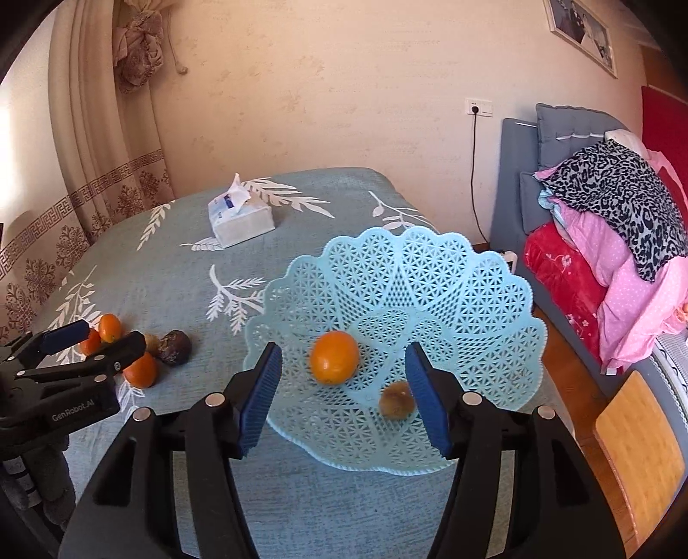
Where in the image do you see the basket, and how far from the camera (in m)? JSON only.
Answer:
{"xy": [434, 266], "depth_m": 0.243}

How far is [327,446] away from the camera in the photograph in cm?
12.8

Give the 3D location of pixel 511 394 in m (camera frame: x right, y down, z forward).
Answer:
(0.105, 0.069, 0.127)

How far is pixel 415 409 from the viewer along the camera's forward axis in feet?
0.551

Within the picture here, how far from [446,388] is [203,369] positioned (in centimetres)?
22.0

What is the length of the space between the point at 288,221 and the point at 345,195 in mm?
129

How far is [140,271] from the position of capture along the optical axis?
0.354 m

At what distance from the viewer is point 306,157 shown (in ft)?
3.505

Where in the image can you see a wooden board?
[641,447]

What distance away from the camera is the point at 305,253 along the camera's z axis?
0.343 metres

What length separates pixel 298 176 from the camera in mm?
536

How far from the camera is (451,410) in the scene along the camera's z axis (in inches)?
2.73

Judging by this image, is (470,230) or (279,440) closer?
(279,440)

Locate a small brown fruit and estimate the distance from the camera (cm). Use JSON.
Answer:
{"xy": [397, 399], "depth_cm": 15.8}

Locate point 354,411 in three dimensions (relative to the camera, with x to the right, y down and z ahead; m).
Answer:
(0.010, 0.095, 0.178)

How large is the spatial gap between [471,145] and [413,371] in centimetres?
142.4

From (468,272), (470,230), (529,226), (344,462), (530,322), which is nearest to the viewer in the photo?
(344,462)

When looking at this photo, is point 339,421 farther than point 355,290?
No

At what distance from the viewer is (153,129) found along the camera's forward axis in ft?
2.582

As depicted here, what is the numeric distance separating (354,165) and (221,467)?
1.226 m
